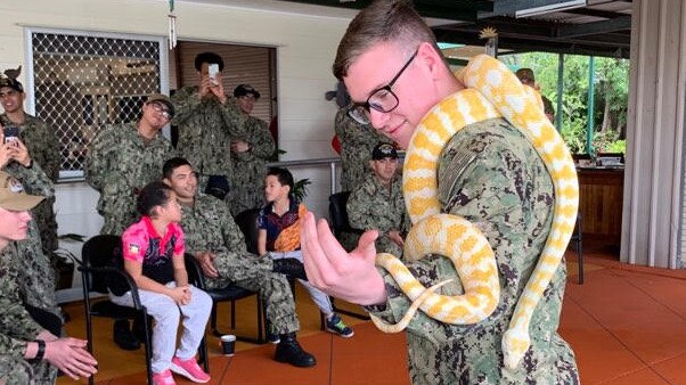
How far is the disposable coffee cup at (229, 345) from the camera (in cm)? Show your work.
Edge pixels: (228, 334), (228, 356)
True span ≈ 14.6 cm
Apparent span = 356 - 334 = 22 px
Focal length ≈ 680 px
Distance = focal length × true span / apparent span = 680 × 14.6 / 22 = 451.3 cm
